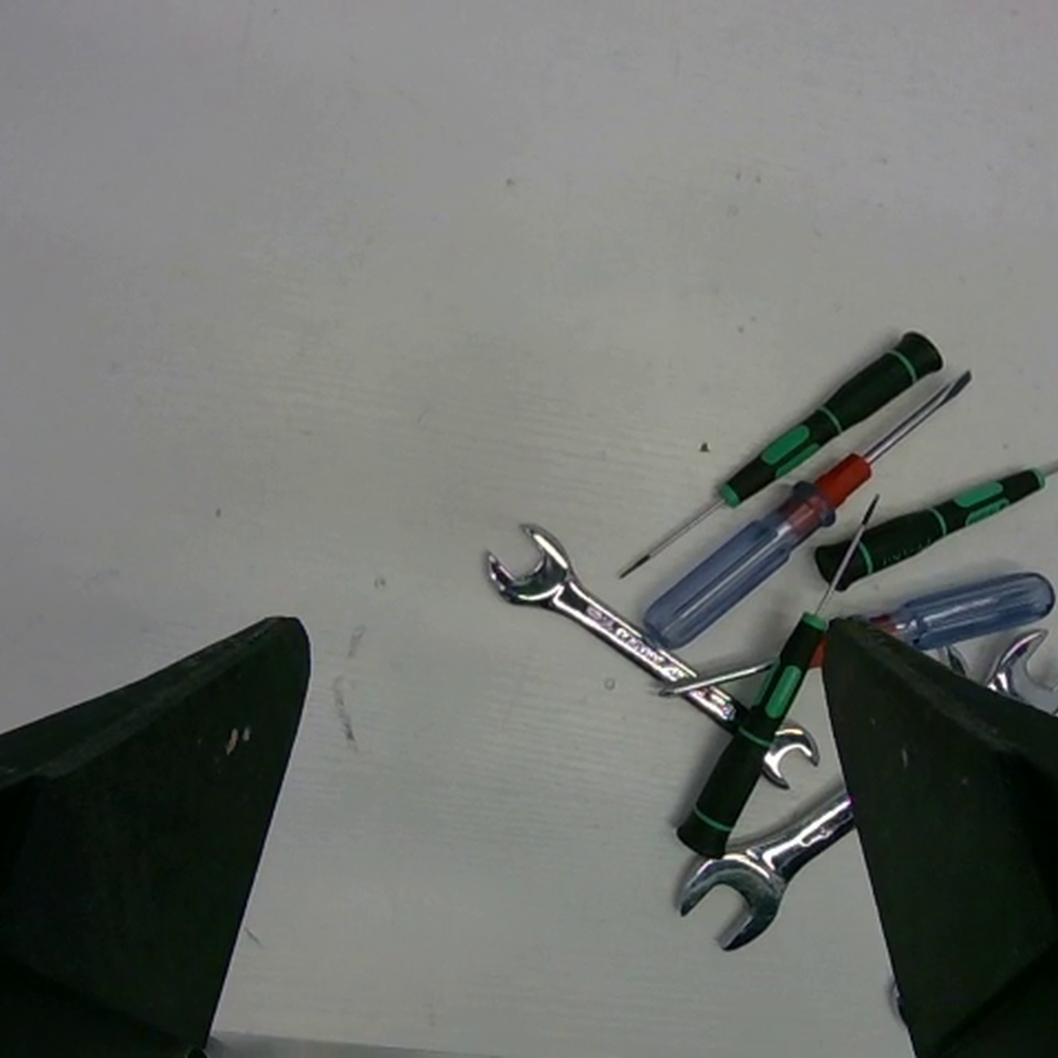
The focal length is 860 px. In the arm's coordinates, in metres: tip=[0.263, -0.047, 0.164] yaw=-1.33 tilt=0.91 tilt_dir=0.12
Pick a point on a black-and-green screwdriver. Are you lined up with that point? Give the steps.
Black-and-green screwdriver: at (907, 534)
Spot straight below the gripper: (513, 592)
Error right in the picture ≈ 0.148 m
Error up in the picture ≈ 0.021 m
Picture right, in the arm's axes = (cos(yaw), sin(yaw)) = (cos(-1.33), sin(-1.33)) = (0.238, -0.971)
Picture up, in the arm's axes = (-sin(yaw), cos(yaw)) = (0.971, 0.238)
Move = error right · picture right + error up · picture up = 0.148 · (0.238, -0.971) + 0.021 · (0.971, 0.238) = (0.056, -0.139) m
New position = tip + move = (0.263, -0.047) + (0.056, -0.139) = (0.319, -0.186) m
Length of the move = √(0.056² + (-0.139)²) = 0.150 m
Lined up (within 0.02 m)? 0.150 ≥ 0.02, so no
